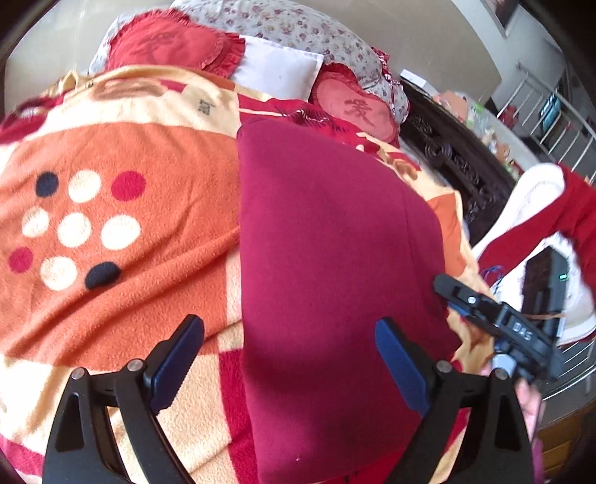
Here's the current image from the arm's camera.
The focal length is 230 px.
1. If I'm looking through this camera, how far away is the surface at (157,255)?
15.3cm
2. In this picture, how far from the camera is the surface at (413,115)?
96.0cm
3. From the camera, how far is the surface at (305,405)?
10.3cm
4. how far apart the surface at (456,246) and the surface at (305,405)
53.4cm
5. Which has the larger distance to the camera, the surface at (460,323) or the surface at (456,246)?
the surface at (456,246)
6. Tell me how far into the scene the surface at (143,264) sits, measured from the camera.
14.6cm
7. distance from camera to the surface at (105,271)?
12.8cm
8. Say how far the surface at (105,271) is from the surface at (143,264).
3.2cm
